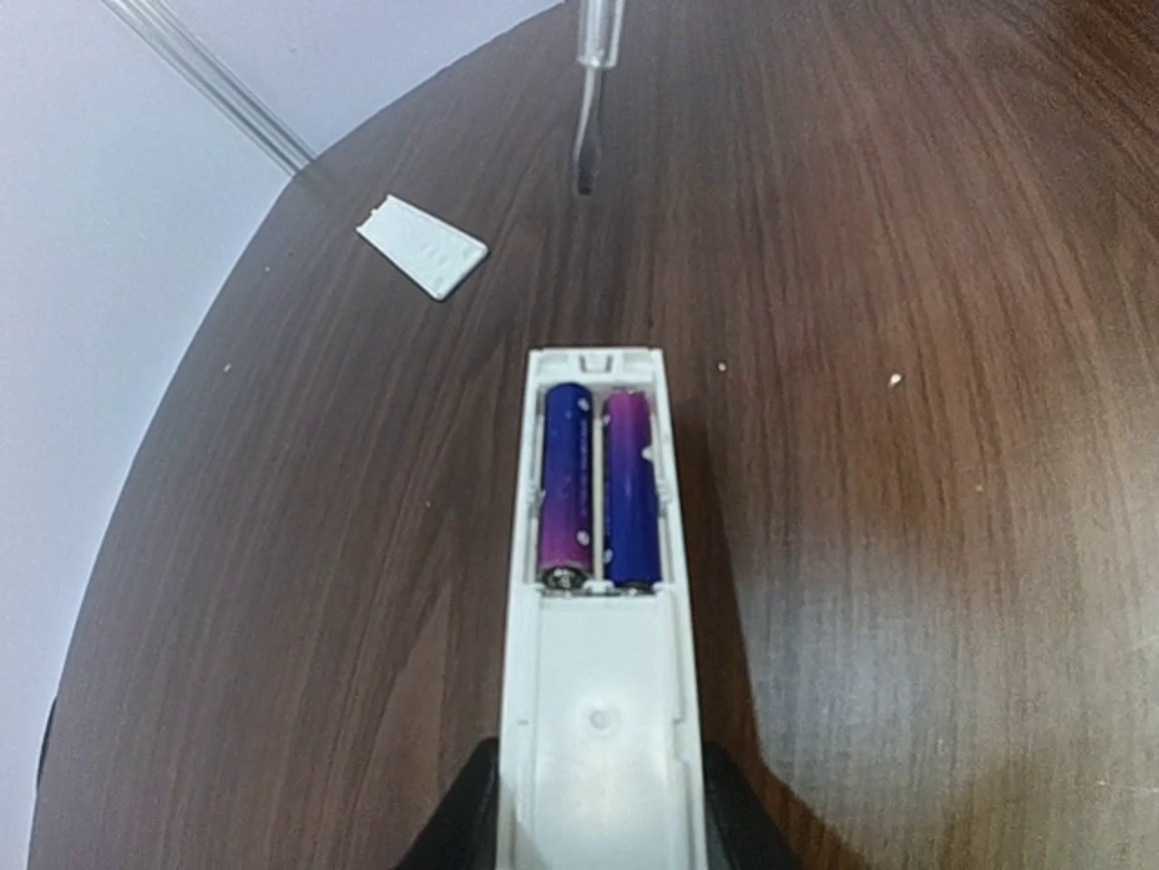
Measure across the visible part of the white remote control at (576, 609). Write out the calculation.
True span ≈ 2.9 cm
Endpoints: (507, 609), (689, 609)
Span in pixels = 689 - 507 = 182 px
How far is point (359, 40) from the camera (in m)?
0.501
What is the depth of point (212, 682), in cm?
20.0
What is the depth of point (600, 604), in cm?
9.4
